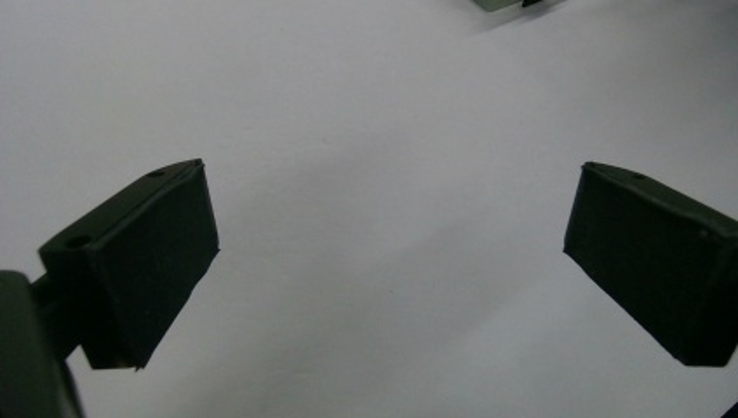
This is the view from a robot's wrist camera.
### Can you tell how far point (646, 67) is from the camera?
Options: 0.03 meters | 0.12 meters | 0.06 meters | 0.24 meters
0.24 meters

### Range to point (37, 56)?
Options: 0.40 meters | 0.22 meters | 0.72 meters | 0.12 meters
0.22 meters

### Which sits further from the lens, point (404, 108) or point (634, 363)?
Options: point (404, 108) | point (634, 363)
point (404, 108)

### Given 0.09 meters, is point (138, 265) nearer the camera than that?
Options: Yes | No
Yes

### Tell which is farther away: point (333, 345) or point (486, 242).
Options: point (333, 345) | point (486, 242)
point (486, 242)

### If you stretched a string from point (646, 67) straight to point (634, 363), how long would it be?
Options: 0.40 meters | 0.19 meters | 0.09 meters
0.19 meters

